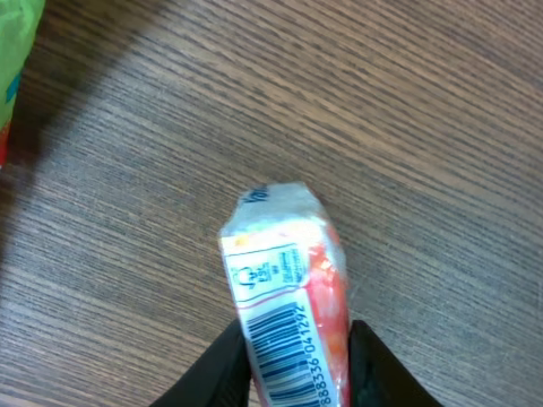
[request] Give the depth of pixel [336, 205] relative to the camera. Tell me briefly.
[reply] In this image, the depth of pixel [336, 205] is roughly 13.1 cm.
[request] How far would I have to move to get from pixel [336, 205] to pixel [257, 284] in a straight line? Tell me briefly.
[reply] The segment joining pixel [336, 205] and pixel [257, 284] has a length of 5.8 cm.
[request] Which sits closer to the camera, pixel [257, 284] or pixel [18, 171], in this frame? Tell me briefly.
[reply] Of pixel [257, 284] and pixel [18, 171], the shallower in depth is pixel [257, 284].
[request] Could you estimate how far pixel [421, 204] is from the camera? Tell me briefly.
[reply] The camera is separated from pixel [421, 204] by 13.1 cm.
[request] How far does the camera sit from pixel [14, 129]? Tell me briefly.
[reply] The camera is separated from pixel [14, 129] by 12.5 cm.
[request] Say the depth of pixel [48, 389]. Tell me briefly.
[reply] The z-distance from the camera to pixel [48, 389] is 14.0 cm.
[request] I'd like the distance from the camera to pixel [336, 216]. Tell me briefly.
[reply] Pixel [336, 216] is at a depth of 13.1 cm.
